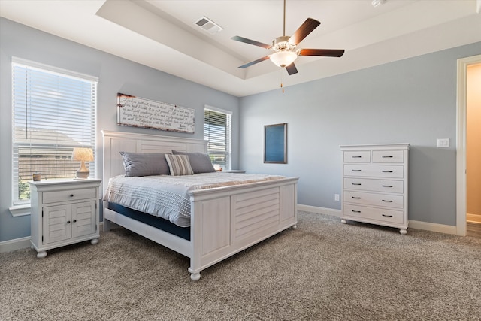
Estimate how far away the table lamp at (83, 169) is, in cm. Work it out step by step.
Endpoints: (82, 147), (82, 178)
Actual size ≈ 37.5 cm
Size in the image = 178 - 147 = 31 px
Focal length ≈ 220 px
Depth = focal length · actual size / size in the image = 220 · 37.5 / 31 = 266.1 cm
